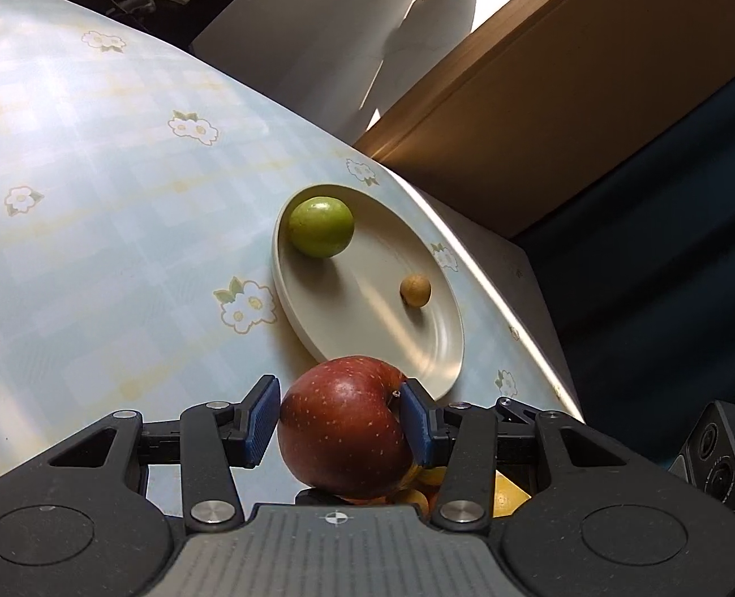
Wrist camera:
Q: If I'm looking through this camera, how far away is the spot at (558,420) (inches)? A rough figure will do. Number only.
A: 4
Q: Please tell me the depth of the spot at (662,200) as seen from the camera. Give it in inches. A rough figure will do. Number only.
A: 22
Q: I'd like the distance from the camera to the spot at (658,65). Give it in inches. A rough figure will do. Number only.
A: 16
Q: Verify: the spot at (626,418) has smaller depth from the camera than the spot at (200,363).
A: No
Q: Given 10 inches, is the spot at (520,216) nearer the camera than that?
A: No
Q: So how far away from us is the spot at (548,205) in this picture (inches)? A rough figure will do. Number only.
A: 25
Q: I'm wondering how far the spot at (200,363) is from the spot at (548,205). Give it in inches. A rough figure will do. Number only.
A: 24
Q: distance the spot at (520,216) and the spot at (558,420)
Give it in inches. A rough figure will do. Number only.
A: 25
